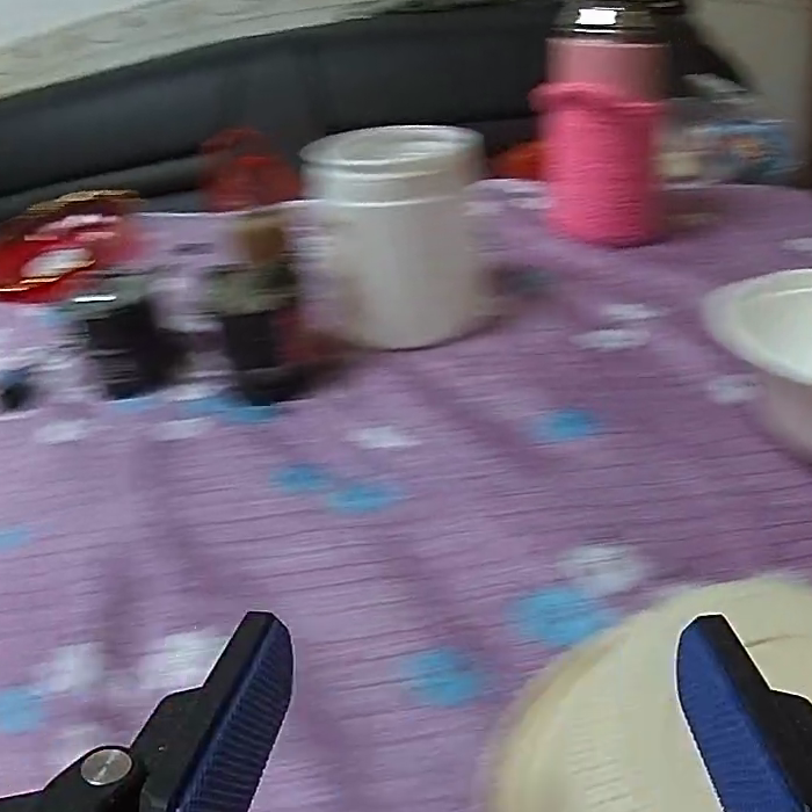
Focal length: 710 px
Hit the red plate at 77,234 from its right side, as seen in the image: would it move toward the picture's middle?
no
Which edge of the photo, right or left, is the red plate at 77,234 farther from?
right
